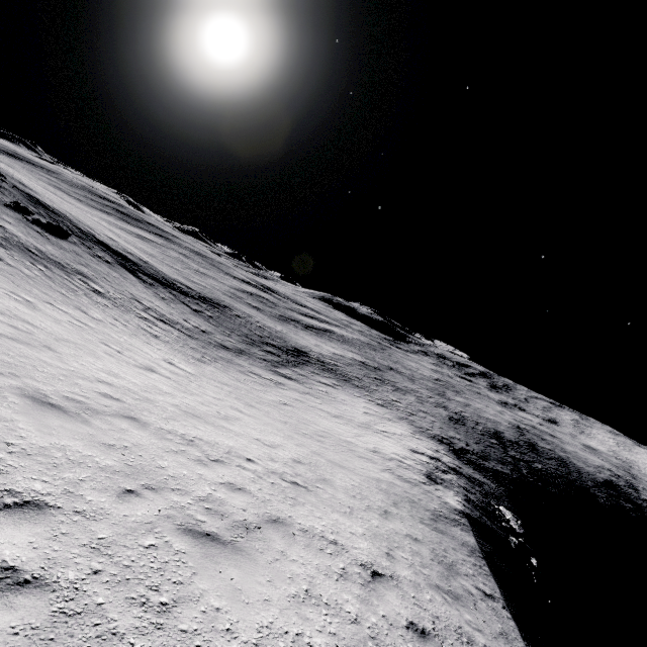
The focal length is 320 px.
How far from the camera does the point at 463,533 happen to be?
12891 mm

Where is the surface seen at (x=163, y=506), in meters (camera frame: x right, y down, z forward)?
(-2.48, 2.84, 5.02)

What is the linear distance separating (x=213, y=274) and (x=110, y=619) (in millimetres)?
78539

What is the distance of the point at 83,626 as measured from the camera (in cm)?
285

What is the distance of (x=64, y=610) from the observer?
2891 millimetres

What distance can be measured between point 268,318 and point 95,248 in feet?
92.2

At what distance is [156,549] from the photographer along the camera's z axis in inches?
162

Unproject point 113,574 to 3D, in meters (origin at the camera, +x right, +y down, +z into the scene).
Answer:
(-2.25, 2.70, 3.47)

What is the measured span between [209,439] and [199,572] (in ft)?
16.4

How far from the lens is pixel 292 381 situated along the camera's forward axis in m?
29.4

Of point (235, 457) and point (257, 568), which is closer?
point (257, 568)

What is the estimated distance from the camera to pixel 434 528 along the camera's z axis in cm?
1138

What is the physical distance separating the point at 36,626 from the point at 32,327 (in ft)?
34.6

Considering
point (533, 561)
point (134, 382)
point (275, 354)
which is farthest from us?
point (275, 354)

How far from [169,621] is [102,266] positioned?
32913mm

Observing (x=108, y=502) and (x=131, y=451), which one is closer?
(x=108, y=502)

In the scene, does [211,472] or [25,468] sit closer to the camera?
[25,468]

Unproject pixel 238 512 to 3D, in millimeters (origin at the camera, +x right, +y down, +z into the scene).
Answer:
(-1578, 3483, 5977)

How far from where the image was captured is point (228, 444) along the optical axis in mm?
9242

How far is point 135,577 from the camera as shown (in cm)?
357

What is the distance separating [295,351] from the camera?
4262cm

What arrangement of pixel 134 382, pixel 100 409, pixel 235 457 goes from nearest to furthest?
pixel 100 409 < pixel 235 457 < pixel 134 382

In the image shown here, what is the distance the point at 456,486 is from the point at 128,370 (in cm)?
1945
